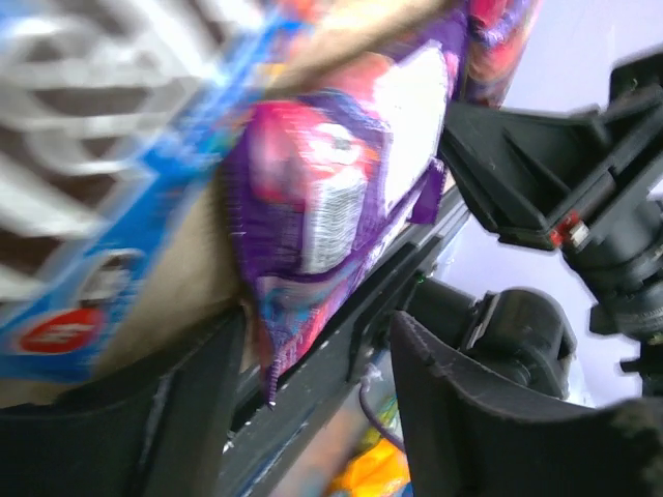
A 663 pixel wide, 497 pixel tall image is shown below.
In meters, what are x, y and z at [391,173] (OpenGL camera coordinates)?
(0.018, 0.027, -0.139)

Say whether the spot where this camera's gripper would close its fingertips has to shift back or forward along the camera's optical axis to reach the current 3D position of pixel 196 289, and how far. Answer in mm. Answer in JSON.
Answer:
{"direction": "back", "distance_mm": 26}

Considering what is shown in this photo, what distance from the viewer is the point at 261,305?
138mm

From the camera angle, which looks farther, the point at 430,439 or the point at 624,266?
the point at 624,266

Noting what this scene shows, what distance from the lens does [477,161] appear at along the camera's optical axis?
0.207 metres

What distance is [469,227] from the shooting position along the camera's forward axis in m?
0.637

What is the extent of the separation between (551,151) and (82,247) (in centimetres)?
22.1

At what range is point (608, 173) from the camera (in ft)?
0.668

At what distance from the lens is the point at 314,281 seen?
134mm

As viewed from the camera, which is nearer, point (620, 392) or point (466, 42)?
point (466, 42)

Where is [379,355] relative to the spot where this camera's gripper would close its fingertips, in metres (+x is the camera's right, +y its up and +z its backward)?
(0.048, -0.075, -0.240)

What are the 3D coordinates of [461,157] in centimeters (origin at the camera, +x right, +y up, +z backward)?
(6.5, 4.9, -21.2)

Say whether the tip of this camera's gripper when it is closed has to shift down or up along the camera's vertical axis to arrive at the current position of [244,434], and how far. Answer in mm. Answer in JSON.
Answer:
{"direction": "down", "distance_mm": 68}

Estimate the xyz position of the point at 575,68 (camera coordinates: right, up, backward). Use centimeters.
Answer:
(29.1, 22.4, -48.9)

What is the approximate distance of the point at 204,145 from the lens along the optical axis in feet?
0.233

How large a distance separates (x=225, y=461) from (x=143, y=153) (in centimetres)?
17.7

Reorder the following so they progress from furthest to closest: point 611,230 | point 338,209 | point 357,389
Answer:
point 357,389
point 611,230
point 338,209

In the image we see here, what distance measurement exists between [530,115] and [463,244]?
0.459 meters

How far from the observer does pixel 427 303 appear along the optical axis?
0.358 meters

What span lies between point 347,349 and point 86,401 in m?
0.246

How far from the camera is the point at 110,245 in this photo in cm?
6.8

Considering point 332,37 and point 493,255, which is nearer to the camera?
point 332,37

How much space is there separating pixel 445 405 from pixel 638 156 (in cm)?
21.0

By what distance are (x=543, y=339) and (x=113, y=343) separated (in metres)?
0.309

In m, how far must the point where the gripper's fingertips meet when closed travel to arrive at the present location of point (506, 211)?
0.129

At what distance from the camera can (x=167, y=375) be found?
0.084 m

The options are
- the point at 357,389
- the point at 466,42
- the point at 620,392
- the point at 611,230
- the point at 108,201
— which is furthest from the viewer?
the point at 620,392
